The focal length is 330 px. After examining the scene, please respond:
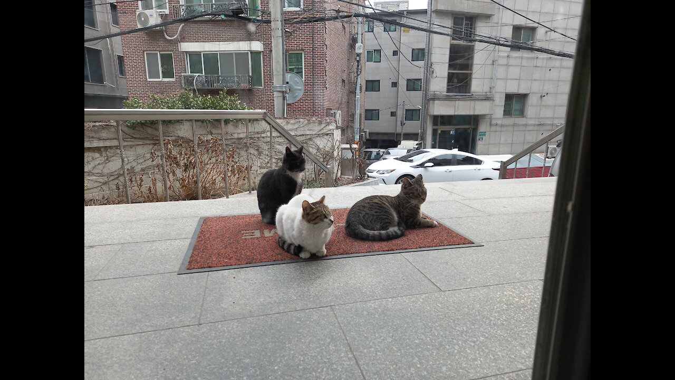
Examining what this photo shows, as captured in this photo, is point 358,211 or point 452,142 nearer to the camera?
point 358,211

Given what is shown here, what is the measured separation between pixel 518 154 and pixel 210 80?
1122 cm

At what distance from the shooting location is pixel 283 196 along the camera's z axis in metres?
2.90

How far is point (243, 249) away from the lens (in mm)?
2508

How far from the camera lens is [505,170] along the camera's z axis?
643 centimetres

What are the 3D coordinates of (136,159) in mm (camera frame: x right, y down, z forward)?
(-3931, -604, 6387)

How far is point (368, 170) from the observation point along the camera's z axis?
9.88 metres

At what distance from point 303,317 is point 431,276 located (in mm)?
900

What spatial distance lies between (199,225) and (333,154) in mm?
7440

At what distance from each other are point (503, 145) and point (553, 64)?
5550 millimetres

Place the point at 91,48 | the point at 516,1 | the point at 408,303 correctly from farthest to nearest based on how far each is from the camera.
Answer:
the point at 516,1 → the point at 91,48 → the point at 408,303

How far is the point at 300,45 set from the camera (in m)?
12.3

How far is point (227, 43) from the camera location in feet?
41.1

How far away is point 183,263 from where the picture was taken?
228 cm

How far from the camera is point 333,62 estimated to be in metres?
14.4

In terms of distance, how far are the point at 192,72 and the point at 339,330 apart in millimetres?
13858

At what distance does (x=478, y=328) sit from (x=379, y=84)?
27.9 m

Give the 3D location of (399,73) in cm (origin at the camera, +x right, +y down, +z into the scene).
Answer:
(515, -962, 2684)

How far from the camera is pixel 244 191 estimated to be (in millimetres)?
5680

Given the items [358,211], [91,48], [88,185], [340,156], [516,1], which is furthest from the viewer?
[516,1]

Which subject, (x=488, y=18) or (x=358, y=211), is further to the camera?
(x=488, y=18)

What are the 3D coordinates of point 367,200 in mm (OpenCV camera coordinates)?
(276, 95, 3023)

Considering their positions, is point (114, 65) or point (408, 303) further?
point (114, 65)
